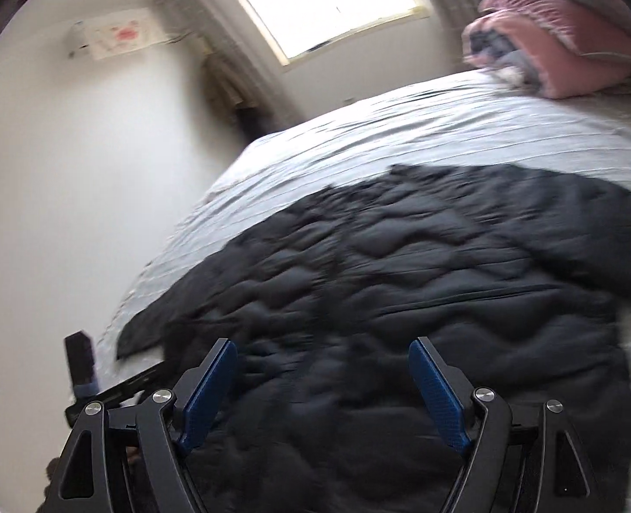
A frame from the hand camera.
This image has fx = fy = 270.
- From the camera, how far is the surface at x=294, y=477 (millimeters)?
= 149
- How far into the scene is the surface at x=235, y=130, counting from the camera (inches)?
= 86.5
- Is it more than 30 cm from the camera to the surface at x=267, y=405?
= no
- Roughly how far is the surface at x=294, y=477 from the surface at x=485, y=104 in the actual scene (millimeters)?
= 906
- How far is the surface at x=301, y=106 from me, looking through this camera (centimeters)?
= 223.1
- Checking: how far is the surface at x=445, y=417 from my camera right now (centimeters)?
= 7.0
